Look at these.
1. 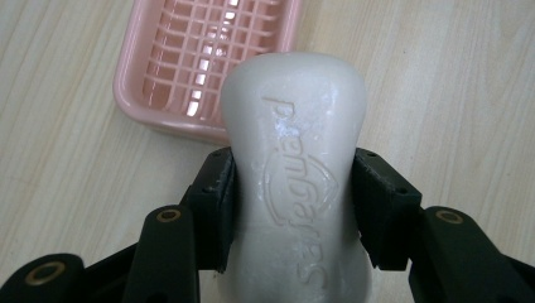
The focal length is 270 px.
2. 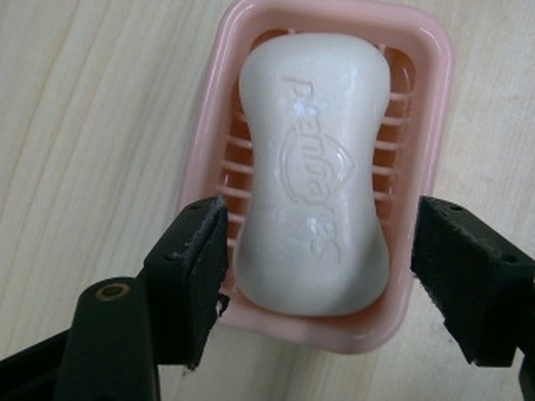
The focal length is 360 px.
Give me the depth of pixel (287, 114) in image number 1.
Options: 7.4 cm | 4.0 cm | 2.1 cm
7.4 cm
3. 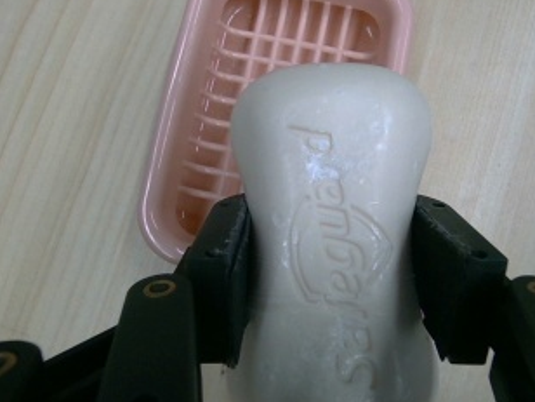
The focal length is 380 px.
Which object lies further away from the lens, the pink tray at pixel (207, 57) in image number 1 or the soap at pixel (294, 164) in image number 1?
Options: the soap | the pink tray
the pink tray
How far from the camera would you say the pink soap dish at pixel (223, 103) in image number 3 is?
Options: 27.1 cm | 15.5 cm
15.5 cm
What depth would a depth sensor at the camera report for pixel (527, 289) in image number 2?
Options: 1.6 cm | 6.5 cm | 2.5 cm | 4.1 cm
6.5 cm
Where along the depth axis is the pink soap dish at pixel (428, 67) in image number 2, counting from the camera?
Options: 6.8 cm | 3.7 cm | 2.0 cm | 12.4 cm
12.4 cm
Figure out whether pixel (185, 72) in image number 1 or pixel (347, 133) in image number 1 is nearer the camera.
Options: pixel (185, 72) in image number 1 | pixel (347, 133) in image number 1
pixel (347, 133) in image number 1
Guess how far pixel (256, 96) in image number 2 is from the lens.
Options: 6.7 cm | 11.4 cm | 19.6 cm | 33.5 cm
11.4 cm
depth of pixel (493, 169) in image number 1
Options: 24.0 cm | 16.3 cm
16.3 cm
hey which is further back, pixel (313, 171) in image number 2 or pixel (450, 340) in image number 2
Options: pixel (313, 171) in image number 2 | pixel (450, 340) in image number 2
pixel (450, 340) in image number 2
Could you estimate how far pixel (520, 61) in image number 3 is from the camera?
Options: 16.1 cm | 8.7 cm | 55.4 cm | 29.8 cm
16.1 cm
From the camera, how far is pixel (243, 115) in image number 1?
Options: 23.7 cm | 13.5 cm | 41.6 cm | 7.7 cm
7.7 cm
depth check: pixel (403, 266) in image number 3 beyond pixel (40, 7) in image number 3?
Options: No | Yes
No
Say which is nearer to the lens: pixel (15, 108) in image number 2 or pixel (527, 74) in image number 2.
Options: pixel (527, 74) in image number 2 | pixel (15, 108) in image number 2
pixel (527, 74) in image number 2
